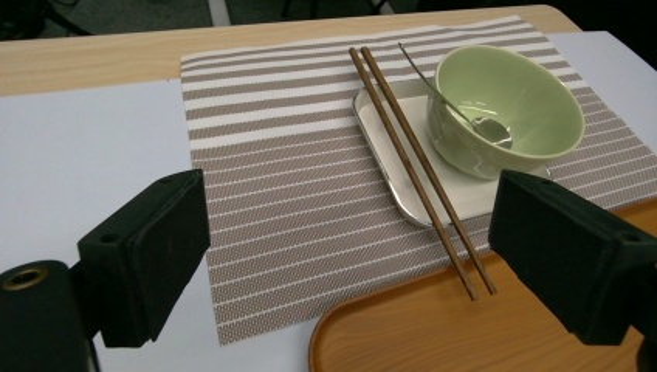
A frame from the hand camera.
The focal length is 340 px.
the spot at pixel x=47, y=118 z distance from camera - 26.8 centimetres
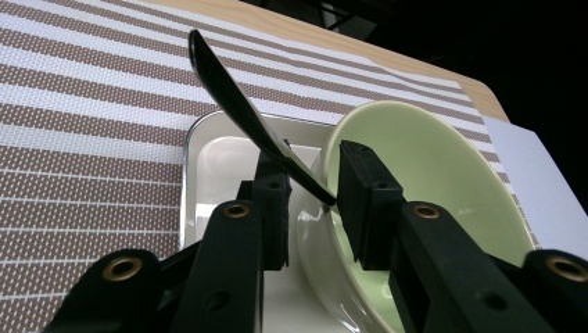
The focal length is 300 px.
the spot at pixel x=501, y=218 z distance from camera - 16.1 centimetres
